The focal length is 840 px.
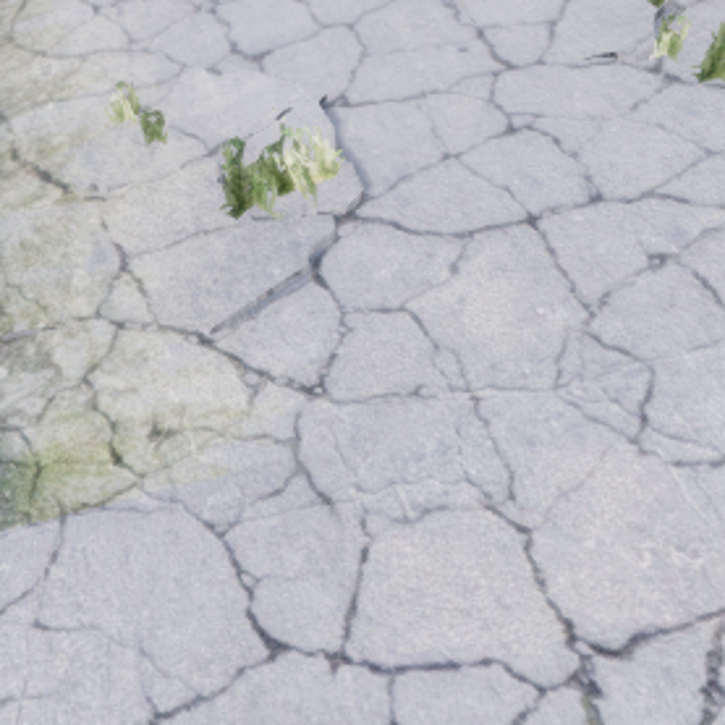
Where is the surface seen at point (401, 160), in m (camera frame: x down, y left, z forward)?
(-1.02, -0.16, 4.29)

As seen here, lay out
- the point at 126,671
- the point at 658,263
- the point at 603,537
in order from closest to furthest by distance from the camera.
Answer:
the point at 126,671
the point at 603,537
the point at 658,263

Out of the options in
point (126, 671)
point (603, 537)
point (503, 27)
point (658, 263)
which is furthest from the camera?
point (503, 27)

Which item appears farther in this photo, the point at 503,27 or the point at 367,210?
the point at 503,27

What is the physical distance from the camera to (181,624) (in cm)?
301

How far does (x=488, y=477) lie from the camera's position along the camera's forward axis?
3338 millimetres

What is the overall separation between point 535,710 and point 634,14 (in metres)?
3.61

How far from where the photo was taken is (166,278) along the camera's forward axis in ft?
12.8

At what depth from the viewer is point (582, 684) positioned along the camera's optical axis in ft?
9.67

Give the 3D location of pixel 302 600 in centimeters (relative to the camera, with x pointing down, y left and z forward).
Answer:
(84, 24, 307)

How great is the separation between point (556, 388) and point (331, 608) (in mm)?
1255

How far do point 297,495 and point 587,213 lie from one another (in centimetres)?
189

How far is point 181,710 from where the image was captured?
9.36ft

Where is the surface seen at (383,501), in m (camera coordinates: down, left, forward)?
(0.51, -0.05, 3.28)

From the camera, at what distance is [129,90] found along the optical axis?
4.42 metres

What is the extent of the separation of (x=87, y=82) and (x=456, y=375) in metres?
2.90

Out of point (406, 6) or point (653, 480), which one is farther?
point (406, 6)

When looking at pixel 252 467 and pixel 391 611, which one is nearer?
pixel 391 611

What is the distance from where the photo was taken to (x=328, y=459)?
3.37m

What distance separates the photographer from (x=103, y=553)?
3.15 metres

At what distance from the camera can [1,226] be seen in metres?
3.99

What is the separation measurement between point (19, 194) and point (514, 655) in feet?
10.6

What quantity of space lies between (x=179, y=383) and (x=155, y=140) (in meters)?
1.61
